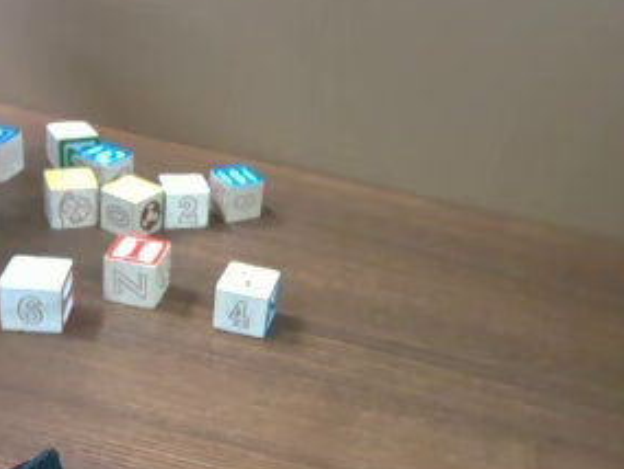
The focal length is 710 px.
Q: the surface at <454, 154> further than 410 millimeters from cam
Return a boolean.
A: true
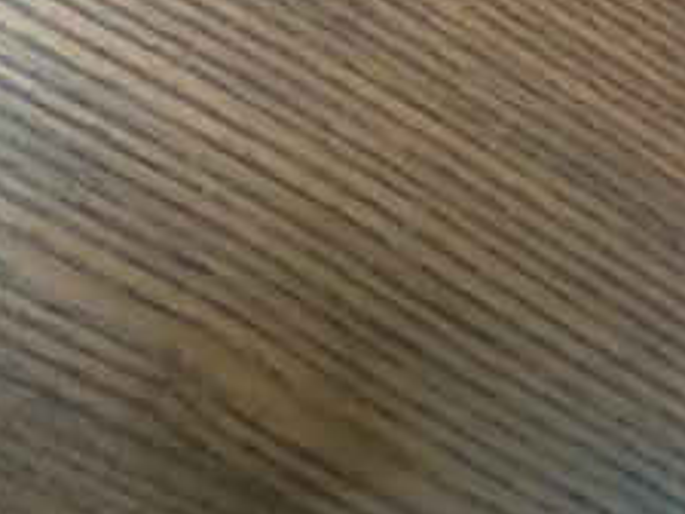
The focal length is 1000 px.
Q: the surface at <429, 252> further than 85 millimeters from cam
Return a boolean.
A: true
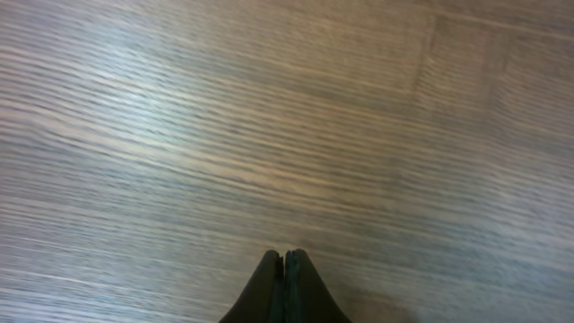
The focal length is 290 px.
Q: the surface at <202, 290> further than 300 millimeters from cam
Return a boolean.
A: false
